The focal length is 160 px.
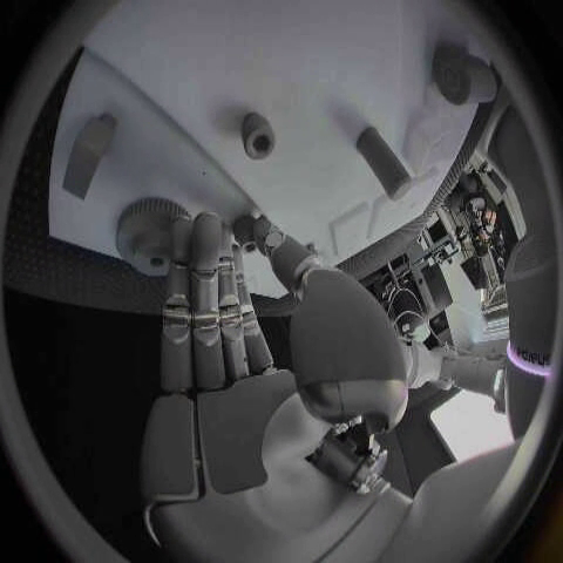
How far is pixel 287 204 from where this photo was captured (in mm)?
116

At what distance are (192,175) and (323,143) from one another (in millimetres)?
77

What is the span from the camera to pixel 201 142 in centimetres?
5.4

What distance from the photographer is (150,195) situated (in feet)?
0.235

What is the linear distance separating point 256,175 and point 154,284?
16.0cm

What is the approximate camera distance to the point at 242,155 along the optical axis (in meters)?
0.068

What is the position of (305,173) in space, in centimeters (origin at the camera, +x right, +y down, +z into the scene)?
(1.8, -5.6, 9.1)

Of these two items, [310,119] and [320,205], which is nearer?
[310,119]

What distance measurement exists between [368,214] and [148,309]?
336 mm

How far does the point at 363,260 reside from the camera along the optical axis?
40.0cm

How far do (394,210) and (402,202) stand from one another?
0.020m

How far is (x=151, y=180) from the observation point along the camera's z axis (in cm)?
6.5

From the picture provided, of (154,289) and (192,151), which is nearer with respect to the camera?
(192,151)

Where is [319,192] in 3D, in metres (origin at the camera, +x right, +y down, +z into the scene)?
(0.034, -0.057, 0.116)

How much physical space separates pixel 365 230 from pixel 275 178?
0.186 m

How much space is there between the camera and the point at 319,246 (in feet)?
0.711

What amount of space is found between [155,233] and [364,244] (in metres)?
0.316

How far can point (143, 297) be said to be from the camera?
0.164m

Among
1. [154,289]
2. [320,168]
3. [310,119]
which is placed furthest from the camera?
[154,289]

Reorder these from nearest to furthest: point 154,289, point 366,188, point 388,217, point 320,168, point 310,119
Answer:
1. point 310,119
2. point 320,168
3. point 366,188
4. point 154,289
5. point 388,217

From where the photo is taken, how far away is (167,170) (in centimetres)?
6.6

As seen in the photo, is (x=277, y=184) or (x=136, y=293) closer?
(x=277, y=184)

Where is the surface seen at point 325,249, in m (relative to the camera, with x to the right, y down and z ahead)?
(0.073, -0.039, 0.232)
